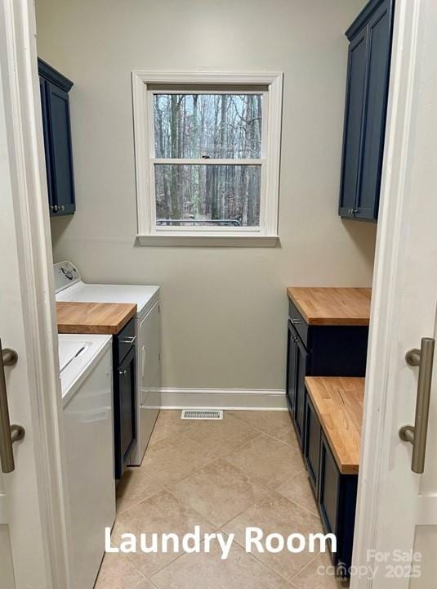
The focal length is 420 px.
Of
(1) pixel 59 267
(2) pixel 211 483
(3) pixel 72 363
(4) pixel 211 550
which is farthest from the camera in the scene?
(1) pixel 59 267

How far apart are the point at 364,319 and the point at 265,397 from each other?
119 cm

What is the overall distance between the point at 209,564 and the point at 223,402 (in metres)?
1.40

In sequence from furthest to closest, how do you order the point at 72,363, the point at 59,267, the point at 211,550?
the point at 59,267 > the point at 211,550 > the point at 72,363

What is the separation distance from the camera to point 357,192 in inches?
96.2

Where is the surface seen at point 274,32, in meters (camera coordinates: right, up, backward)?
(0.35, 1.65, -2.67)

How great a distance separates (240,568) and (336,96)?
2.68m

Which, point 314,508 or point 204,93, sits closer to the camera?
point 314,508

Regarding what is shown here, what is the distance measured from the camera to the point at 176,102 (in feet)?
9.32

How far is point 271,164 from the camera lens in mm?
2818

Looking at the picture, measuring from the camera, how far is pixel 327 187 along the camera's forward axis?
284cm

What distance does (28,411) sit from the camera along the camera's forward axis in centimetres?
97

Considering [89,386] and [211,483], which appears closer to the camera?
[89,386]

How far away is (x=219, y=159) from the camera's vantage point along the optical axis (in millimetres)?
2883

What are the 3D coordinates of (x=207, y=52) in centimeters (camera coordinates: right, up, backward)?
(-7, 154, -269)

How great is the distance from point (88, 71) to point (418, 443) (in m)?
2.81

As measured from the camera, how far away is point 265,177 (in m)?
2.88

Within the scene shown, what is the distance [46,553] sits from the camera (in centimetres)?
108

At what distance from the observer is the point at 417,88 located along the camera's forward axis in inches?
33.5

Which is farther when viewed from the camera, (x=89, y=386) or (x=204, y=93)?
(x=204, y=93)

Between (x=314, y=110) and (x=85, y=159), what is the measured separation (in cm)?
155

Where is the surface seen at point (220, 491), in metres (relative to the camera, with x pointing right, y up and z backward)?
(0.01, -1.05, -2.25)

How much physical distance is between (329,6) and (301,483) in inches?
112
